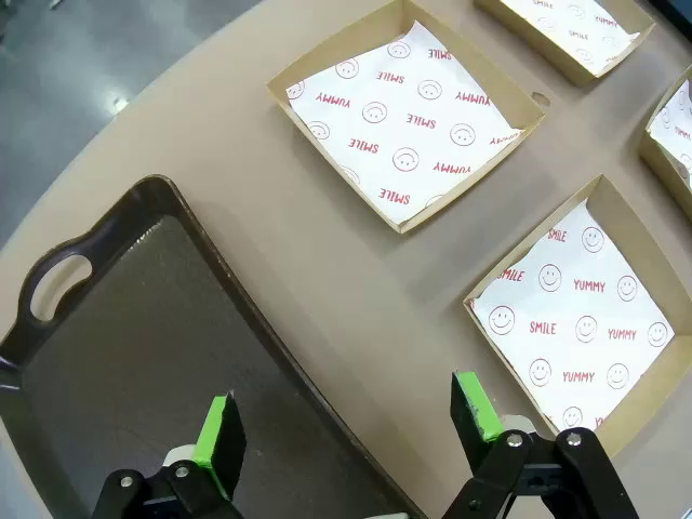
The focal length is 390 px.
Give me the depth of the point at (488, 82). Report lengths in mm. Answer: 251 mm
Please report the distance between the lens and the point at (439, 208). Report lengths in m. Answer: 0.240 m
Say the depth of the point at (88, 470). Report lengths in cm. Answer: 24.7 cm
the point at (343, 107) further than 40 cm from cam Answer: no
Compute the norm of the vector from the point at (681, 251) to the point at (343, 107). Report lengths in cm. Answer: 28.6 cm
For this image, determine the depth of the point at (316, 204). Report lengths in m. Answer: 0.260 m
